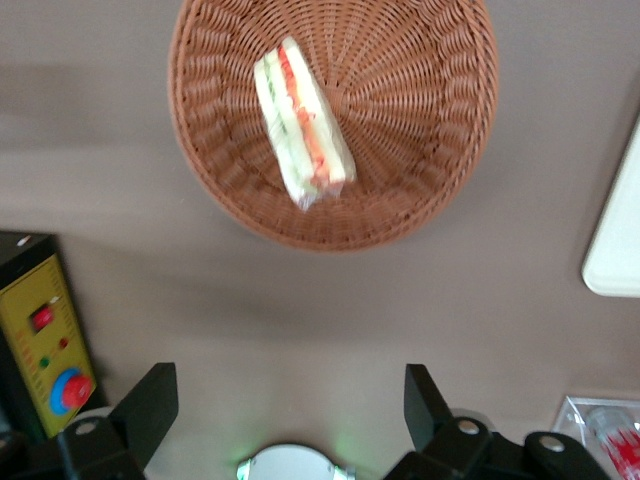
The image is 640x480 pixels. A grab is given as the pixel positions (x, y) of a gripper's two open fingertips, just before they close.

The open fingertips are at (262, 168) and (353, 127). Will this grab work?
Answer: Yes

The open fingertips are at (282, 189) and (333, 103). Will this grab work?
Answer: No

